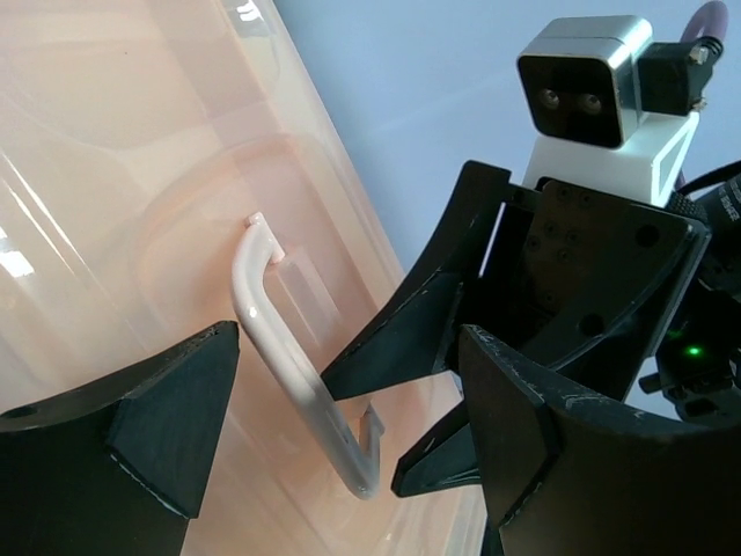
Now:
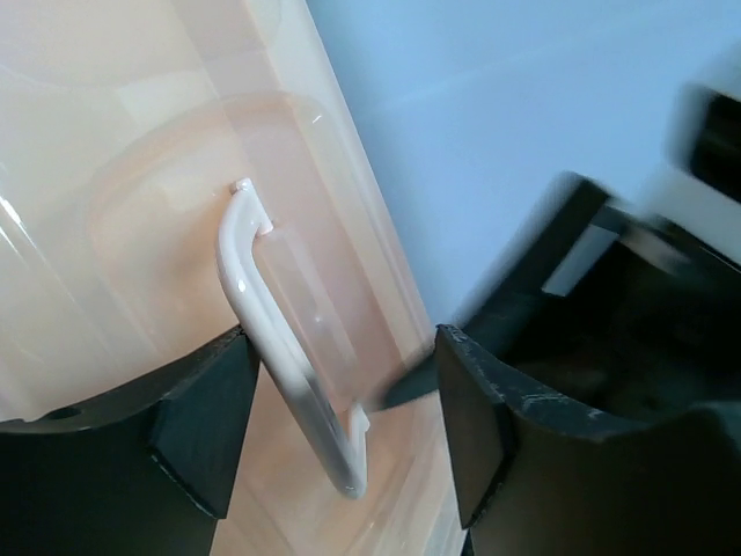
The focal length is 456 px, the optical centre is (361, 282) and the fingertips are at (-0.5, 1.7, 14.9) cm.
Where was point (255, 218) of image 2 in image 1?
[267, 247]
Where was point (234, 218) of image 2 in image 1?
[247, 248]
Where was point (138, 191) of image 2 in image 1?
[171, 229]
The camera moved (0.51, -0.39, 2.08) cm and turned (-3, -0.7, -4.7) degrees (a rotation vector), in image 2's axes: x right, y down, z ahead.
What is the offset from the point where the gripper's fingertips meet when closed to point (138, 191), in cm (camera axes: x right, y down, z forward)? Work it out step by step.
Match in image 1: (171, 229)
Lens distortion: small
Corrected for the turn = (171, 229) rotated by (3, 0.7, 4.7) degrees = (182, 190)
Shift in x = 182 - 138 = 44 px
Pixels from centre = 182 - 361 = -179 px
Depth = (focal length · move right - pixels from centre · move ahead) / shift = (456 · 0.51 - (-179) · 2.08) / 44 = (232.56 - (-372.32)) / 44 = 604.88 / 44 = 13.7 cm
Right of the camera = (x - centre x) · depth / focal length = (138 - 361) · 13.7 / 456 = -6.7 cm
Down from the camera = (y - centre y) · depth / focal length = (191 - 282) · 13.7 / 456 = -2.7 cm
Offset = (right, down, depth) - fingertips = (-6.7, -2.7, 13.7) - (-0.5, 1.7, 14.9) = (-6.2, -4.4, -1.2) cm
Between the fingers? no
